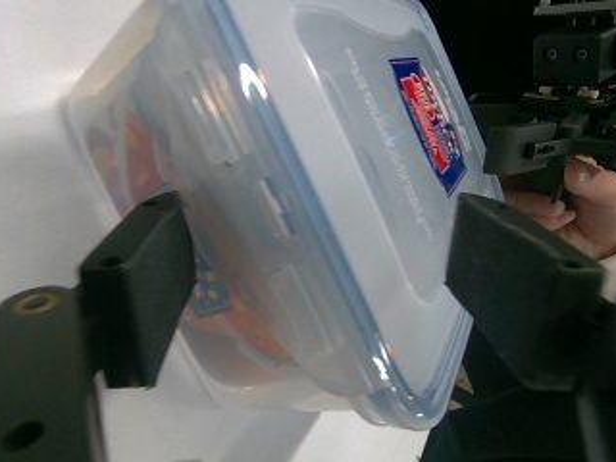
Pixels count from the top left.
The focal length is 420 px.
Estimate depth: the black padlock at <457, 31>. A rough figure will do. I can't find the black padlock in this picture.
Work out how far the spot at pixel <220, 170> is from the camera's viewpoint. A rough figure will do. About 8 cm
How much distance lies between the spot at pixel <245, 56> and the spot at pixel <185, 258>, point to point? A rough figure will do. About 4 cm
